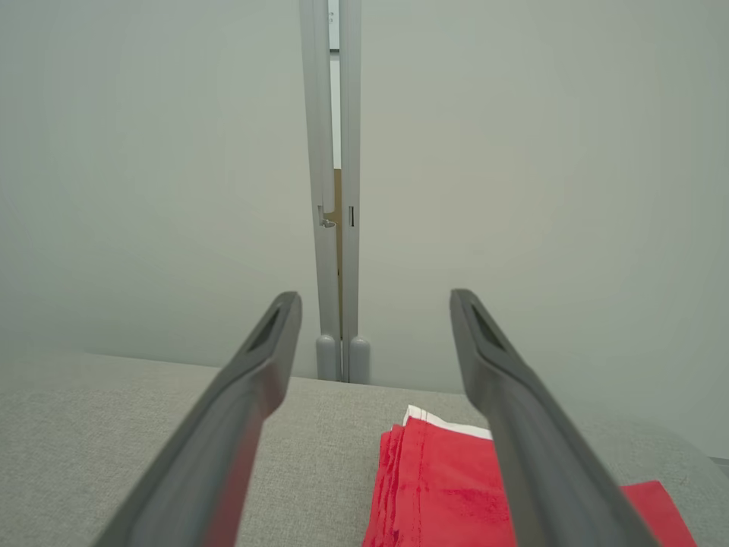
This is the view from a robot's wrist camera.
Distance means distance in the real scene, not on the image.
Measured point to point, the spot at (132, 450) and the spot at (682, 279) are 76.7 centimeters apart.
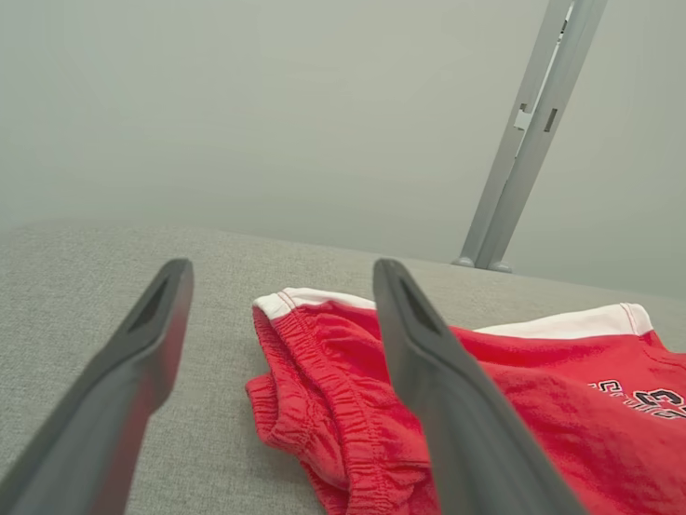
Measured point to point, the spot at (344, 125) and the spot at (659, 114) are 45.4 centimeters apart.
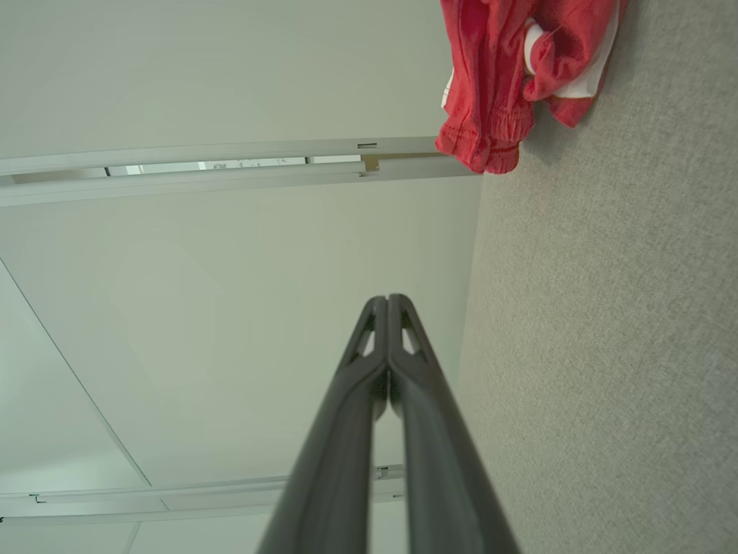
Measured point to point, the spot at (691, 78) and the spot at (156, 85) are 68.8 centimeters apart.
